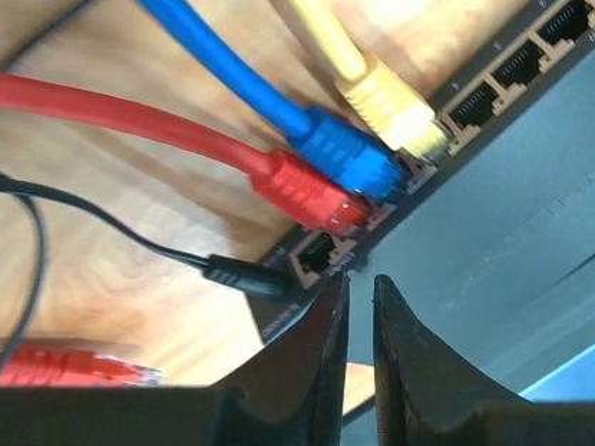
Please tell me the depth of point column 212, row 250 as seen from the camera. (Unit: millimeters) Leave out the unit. 162
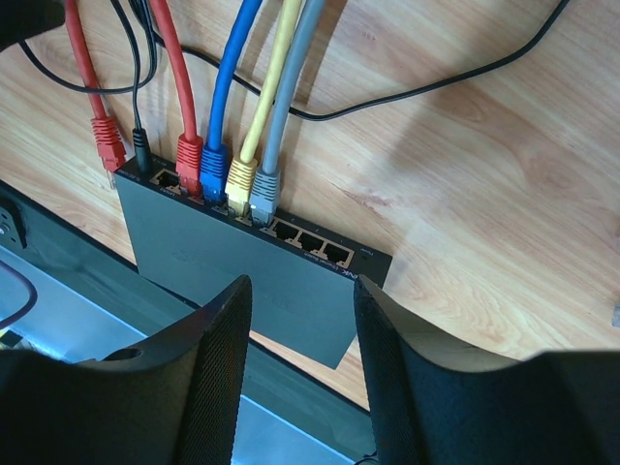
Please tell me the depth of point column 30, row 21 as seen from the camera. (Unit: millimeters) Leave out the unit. 149
